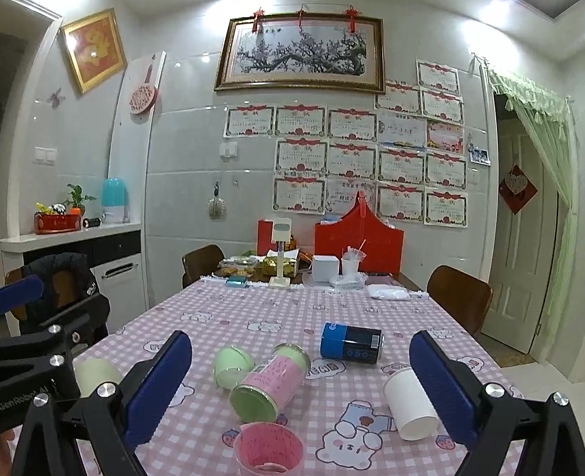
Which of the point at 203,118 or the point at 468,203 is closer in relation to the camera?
the point at 468,203

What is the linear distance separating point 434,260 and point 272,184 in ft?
3.247

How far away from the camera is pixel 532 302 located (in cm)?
153.7

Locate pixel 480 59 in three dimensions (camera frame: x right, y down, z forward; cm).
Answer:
(123.1, -122.5, 119.3)

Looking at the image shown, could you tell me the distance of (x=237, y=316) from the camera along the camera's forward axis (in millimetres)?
666

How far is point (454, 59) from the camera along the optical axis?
1.232 meters

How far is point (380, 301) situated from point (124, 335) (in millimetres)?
726

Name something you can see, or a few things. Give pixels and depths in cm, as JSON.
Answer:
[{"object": "blue can", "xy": [351, 342], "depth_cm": 45.2}, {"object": "pale green cup", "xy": [232, 366], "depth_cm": 36.0}, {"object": "pink can", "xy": [271, 381], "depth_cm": 30.9}, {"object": "pink cup", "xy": [267, 459], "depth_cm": 22.7}, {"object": "white paper cup", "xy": [409, 403], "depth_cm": 27.2}, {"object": "pink checked table", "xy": [256, 309], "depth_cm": 71.5}]

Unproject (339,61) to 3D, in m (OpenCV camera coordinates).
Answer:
(0.258, -1.022, 1.318)

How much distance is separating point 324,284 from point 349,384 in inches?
23.16

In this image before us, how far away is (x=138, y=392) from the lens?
0.215ft

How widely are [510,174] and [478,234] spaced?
1.060 m

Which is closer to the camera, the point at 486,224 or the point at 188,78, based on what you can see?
the point at 486,224

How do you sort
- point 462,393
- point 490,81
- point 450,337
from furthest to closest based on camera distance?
point 490,81 → point 450,337 → point 462,393

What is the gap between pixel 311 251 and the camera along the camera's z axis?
57.35 inches

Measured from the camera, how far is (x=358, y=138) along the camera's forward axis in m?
1.370

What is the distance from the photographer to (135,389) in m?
0.066

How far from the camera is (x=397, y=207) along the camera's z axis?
4.532 ft
